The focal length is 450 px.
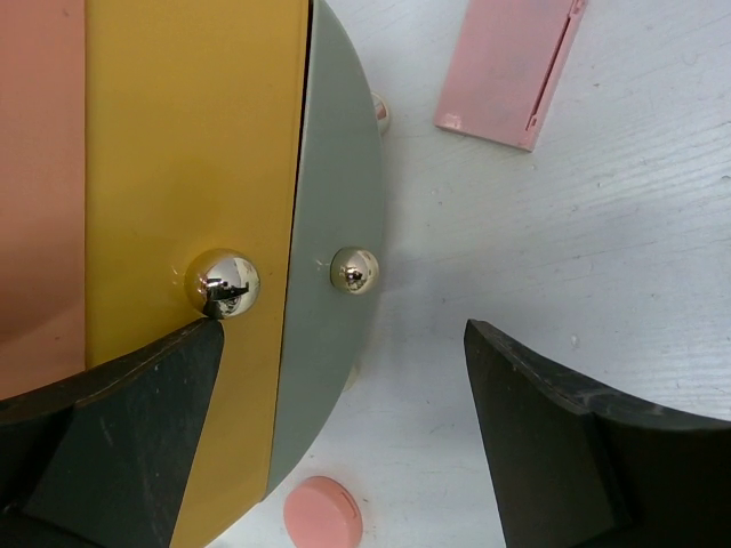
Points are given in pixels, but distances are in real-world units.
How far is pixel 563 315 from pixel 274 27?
17.8 cm

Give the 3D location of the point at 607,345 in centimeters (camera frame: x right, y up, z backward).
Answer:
(11.8, -3.2, -21.0)

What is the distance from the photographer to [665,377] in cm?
19.9

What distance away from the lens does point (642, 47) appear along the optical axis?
19.0 centimetres

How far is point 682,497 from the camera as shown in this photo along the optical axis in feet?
0.17

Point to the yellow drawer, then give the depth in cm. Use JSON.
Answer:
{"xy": [195, 171], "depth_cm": 13.2}

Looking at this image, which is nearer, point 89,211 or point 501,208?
point 89,211

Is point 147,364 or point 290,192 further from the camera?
point 290,192

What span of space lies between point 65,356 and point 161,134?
0.206 feet

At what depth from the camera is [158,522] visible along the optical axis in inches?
4.16

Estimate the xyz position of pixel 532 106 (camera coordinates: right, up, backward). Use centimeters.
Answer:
(8.2, 8.0, -20.7)

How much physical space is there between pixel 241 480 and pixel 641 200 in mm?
209

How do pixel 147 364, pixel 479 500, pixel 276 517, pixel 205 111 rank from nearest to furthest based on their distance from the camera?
1. pixel 147 364
2. pixel 205 111
3. pixel 479 500
4. pixel 276 517

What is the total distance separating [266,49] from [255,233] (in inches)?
2.34

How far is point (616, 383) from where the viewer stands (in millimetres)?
209

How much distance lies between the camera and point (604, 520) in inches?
2.63

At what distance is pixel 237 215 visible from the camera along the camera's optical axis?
148mm

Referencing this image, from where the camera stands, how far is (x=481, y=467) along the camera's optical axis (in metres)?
0.25
